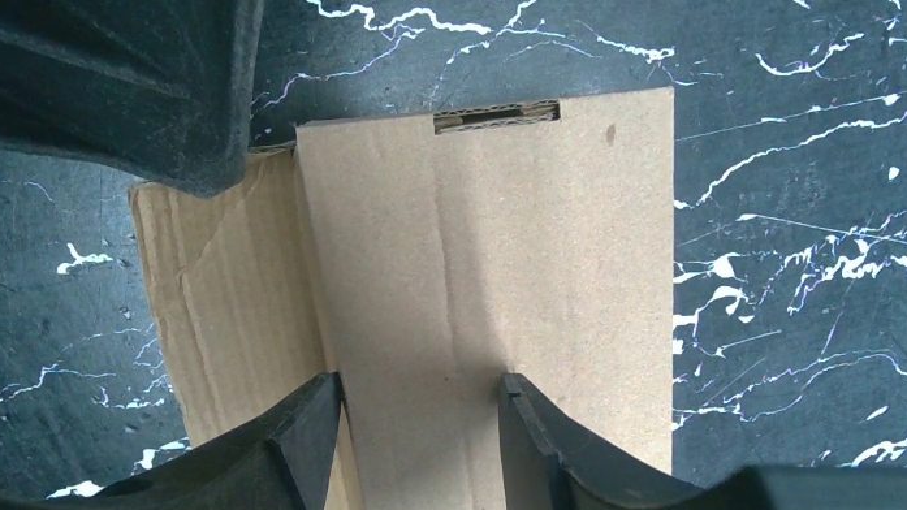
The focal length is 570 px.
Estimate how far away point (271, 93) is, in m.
0.165
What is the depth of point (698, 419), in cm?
22.6
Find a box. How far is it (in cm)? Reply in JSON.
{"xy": [430, 254], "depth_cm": 13.5}
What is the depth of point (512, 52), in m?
0.173
